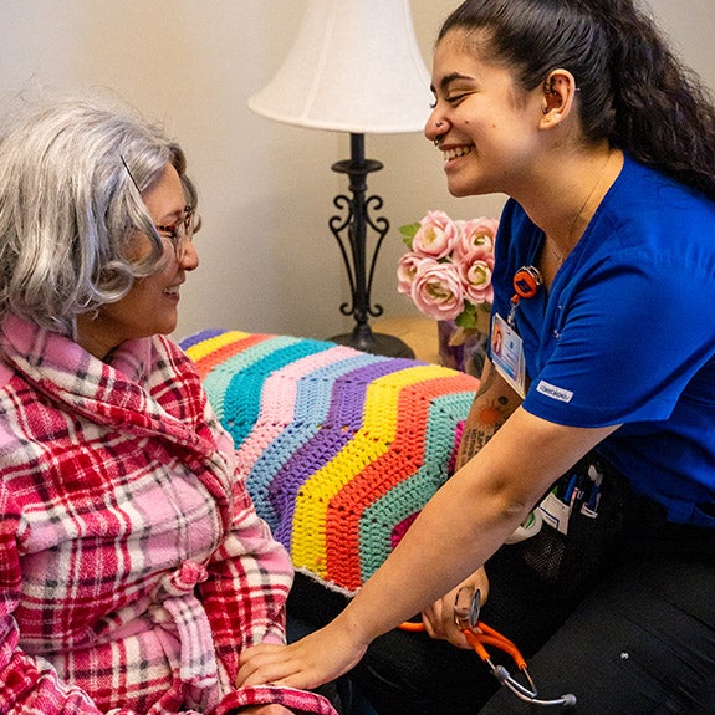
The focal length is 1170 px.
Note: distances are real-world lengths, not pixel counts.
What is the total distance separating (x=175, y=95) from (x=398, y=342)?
0.70m

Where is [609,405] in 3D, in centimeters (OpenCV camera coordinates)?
(26, 5, 123)

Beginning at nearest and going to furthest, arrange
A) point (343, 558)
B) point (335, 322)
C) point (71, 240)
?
point (71, 240), point (343, 558), point (335, 322)

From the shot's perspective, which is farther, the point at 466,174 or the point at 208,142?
the point at 208,142

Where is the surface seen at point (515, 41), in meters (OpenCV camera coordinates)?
(0.18, -0.36, 1.34)

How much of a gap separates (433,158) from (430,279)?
70cm

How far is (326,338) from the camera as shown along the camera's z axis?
2918 mm

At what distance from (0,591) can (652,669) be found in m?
0.77

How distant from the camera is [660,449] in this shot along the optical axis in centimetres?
139

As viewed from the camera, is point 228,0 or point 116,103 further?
point 228,0

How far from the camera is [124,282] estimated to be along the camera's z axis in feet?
3.97

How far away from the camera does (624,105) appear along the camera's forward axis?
1383mm

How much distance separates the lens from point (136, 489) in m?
1.27

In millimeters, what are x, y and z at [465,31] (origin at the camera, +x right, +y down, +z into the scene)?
(127, -383, 1376)

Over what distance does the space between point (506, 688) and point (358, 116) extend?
3.69 feet

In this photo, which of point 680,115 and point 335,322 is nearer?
point 680,115

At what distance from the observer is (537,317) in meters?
1.52

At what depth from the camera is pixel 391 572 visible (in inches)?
52.9

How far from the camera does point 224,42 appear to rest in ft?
7.96

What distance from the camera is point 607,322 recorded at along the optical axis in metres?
1.22

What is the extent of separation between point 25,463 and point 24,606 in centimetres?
15

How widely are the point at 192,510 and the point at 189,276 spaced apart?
1.19 meters

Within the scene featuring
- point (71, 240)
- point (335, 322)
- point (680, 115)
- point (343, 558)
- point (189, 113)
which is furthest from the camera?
point (335, 322)
